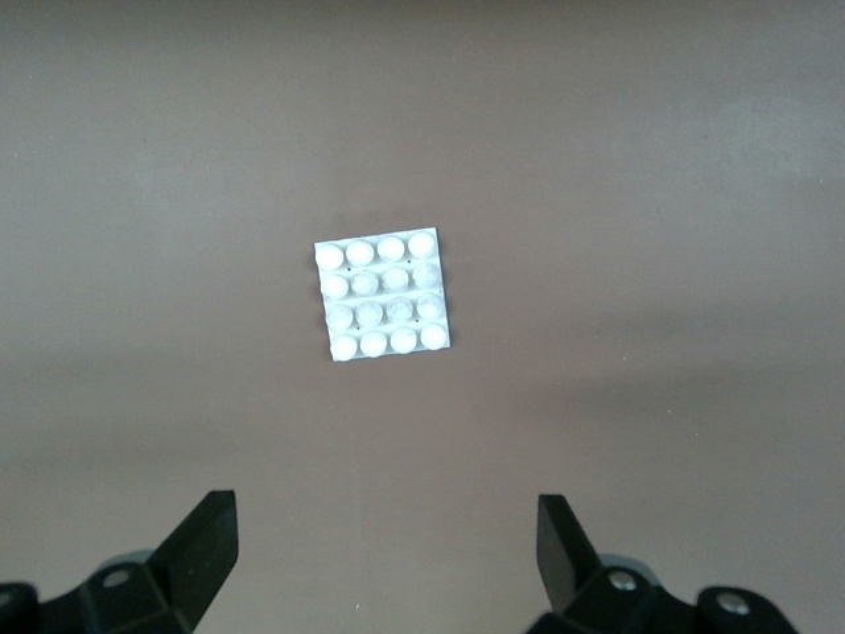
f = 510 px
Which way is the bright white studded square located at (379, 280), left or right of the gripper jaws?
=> left
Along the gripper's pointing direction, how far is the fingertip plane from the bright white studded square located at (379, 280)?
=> 37.8 centimetres
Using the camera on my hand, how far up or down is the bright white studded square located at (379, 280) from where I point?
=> up 5.6 centimetres
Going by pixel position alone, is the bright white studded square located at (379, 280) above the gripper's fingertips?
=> yes
